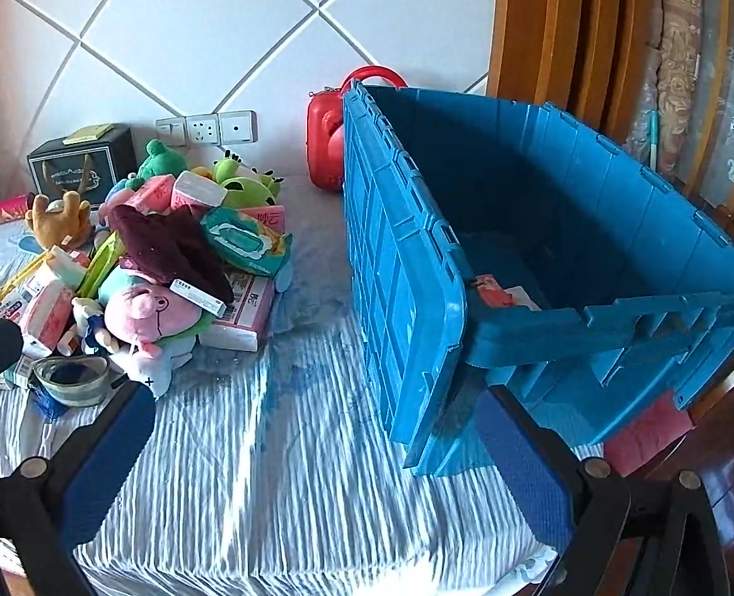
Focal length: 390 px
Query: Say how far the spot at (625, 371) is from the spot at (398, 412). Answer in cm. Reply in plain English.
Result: Just about 20.9 cm.
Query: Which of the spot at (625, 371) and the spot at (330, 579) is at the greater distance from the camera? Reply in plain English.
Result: The spot at (330, 579), by depth.
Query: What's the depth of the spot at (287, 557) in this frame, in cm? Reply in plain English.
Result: The camera is 32.9 cm from the spot at (287, 557).
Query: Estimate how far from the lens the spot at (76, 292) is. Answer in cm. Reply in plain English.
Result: About 47.9 cm.
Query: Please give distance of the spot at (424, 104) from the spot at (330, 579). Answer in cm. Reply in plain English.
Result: Straight line: 72.7 cm.
